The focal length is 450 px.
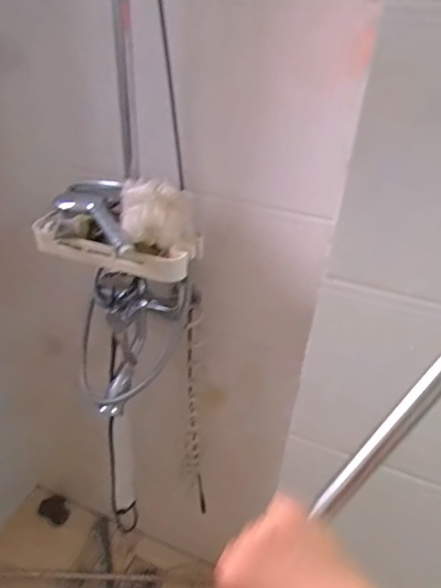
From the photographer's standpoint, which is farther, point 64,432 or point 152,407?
point 64,432

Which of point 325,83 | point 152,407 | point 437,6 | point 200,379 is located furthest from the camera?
point 152,407

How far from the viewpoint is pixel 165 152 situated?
75.1 cm

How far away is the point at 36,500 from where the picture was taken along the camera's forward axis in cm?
162.0

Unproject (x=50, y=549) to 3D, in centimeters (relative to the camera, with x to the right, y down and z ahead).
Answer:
(-55.1, 82.9, 146.0)

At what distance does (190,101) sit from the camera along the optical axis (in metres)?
0.730

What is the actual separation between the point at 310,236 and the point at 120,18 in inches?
18.78

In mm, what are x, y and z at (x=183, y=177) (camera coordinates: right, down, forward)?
(-65, -202, 783)

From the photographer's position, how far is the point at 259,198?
837mm

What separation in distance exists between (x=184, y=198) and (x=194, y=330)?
0.304 m

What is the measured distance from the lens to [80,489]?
170.3 centimetres

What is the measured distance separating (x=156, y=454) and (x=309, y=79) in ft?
3.260

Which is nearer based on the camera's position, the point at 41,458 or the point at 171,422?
the point at 171,422

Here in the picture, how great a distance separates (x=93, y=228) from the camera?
2.409 feet

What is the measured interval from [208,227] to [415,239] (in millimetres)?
412

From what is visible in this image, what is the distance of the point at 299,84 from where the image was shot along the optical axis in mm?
766

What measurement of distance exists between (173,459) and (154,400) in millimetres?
199

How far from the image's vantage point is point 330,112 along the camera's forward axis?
0.795 metres

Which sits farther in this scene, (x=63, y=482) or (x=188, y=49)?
(x=63, y=482)

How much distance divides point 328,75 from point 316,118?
6.9 centimetres

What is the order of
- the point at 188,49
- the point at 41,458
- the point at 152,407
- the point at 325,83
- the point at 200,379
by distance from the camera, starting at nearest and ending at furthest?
the point at 188,49 → the point at 325,83 → the point at 200,379 → the point at 152,407 → the point at 41,458

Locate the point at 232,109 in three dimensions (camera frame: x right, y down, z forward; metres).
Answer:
(0.021, -0.311, 0.761)

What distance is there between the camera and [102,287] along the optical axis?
907mm
